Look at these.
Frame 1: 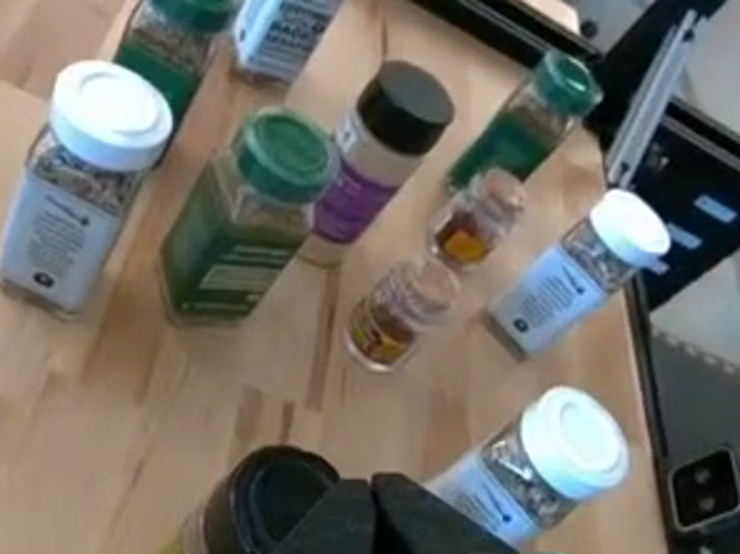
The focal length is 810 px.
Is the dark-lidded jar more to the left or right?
left

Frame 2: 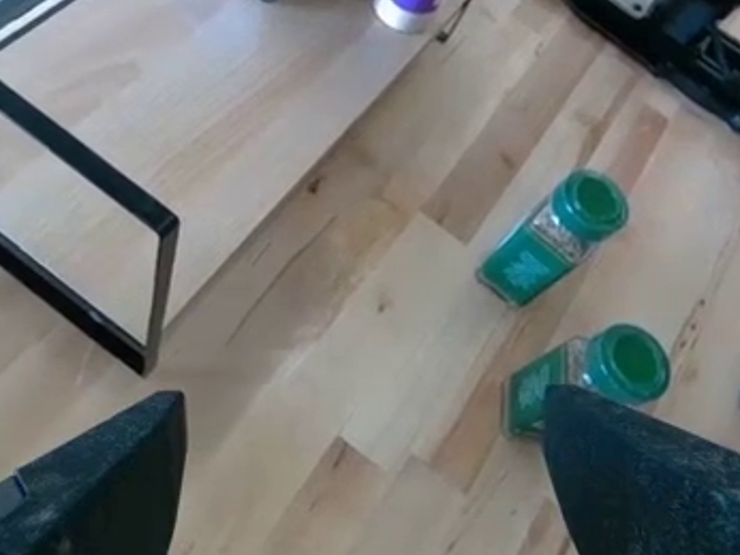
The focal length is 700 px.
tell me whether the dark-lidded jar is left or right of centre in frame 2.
right

